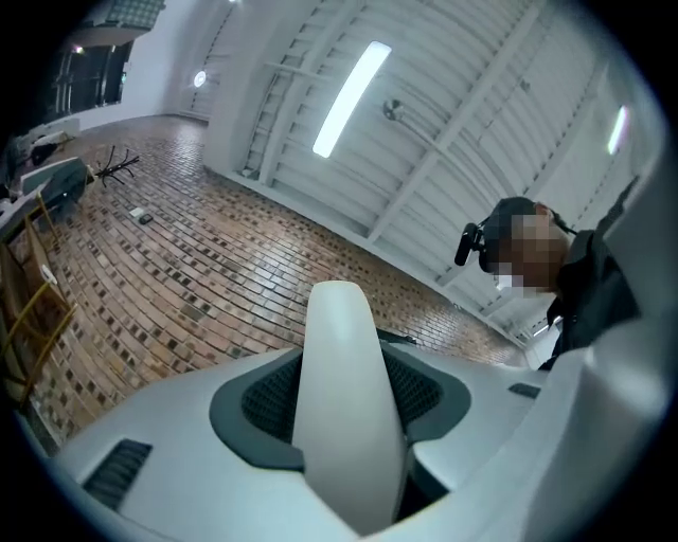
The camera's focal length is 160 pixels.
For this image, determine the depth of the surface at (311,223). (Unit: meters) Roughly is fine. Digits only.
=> 1.65
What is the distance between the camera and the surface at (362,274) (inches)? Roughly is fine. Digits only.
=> 59
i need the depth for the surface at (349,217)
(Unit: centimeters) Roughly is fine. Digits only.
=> 211
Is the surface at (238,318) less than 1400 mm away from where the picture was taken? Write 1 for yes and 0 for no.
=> 1
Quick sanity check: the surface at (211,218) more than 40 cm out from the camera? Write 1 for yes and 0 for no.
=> 1
